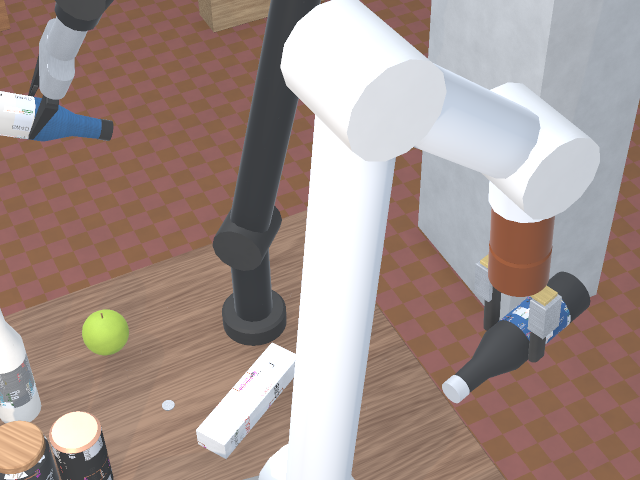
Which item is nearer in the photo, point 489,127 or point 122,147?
point 489,127

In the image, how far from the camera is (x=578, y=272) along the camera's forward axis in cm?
274.5

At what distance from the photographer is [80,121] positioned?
1632 mm

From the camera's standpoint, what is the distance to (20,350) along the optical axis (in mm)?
1547

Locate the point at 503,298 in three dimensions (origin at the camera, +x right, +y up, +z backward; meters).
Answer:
(0.431, -0.138, -2.715)

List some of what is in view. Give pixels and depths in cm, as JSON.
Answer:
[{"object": "bottle", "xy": [514, 338], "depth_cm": 142.4}]

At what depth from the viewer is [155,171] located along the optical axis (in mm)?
3211

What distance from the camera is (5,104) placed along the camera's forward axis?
1.572 m

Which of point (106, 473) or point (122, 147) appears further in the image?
point (122, 147)

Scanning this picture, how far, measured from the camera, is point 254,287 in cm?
166.3

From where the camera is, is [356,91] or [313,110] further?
[313,110]

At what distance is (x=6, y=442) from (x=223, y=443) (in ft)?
0.929

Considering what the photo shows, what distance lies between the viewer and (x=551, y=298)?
52.97 inches

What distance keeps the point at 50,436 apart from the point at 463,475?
547mm

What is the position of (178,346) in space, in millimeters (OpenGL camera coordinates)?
(-212, -159, -1727)

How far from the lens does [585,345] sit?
2735 millimetres

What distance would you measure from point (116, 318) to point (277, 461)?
0.400 metres

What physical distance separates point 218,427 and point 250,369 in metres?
0.109
